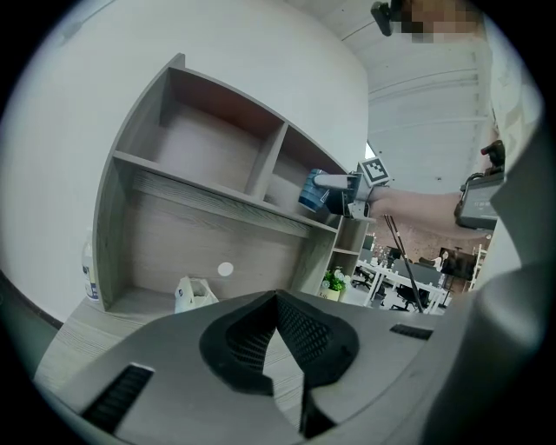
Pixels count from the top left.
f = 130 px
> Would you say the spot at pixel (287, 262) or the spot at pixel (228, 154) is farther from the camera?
When the spot at pixel (287, 262) and the spot at pixel (228, 154) are compared by camera distance, the farther is the spot at pixel (287, 262).
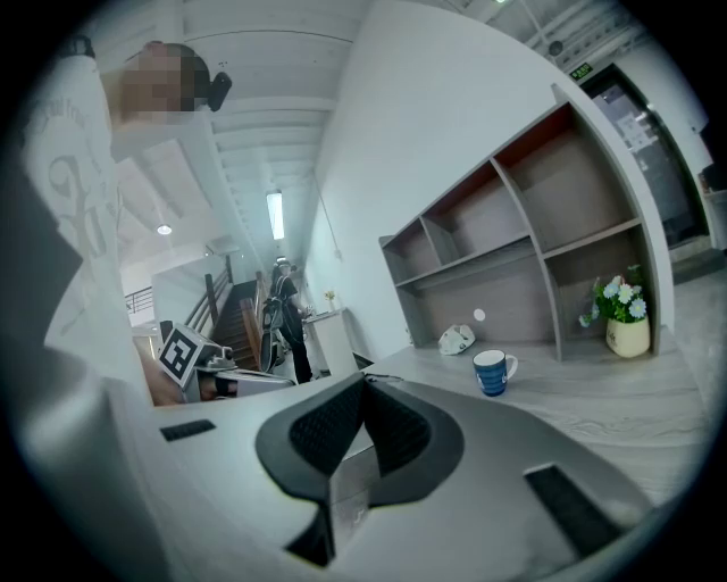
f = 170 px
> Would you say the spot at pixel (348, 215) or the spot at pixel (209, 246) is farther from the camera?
When the spot at pixel (348, 215) and the spot at pixel (209, 246) are compared by camera distance, the farther is the spot at pixel (209, 246).
